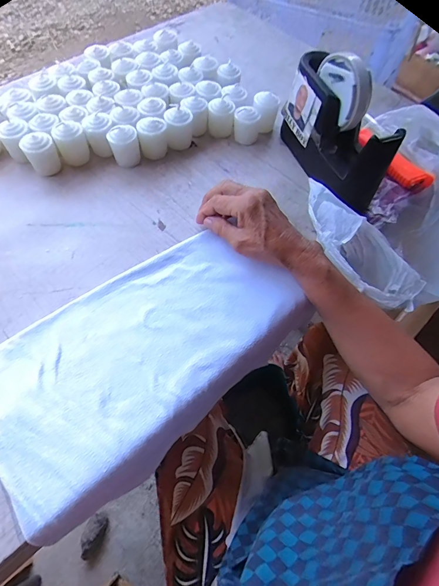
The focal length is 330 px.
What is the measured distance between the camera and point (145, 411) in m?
0.307

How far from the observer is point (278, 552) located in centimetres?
26.1

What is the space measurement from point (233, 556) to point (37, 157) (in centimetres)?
50.9

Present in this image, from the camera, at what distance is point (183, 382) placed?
32.1cm

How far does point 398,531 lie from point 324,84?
0.455 m

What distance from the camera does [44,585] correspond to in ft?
2.700

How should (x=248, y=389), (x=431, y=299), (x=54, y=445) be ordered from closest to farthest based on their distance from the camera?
(x=54, y=445)
(x=431, y=299)
(x=248, y=389)

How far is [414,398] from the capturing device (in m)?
0.338

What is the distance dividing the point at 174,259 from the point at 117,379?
0.475ft

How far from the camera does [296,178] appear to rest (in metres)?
0.467

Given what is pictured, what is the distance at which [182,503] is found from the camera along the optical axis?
15.56 inches

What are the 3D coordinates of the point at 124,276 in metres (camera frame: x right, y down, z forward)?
(-0.106, -0.018, 0.365)

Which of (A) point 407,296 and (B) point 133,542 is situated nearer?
(A) point 407,296

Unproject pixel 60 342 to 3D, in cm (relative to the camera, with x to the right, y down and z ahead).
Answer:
(-15.9, 4.9, 33.1)

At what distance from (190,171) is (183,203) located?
0.063 meters

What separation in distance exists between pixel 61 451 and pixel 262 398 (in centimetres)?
56.4

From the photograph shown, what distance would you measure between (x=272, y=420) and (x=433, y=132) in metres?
0.644

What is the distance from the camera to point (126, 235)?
40.1 cm

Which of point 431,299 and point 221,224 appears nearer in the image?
point 221,224

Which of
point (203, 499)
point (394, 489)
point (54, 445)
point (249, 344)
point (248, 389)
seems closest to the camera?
point (394, 489)

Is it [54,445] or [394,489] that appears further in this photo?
[54,445]

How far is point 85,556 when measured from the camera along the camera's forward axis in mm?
838

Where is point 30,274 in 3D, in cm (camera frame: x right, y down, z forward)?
(-21.4, -2.1, 37.3)
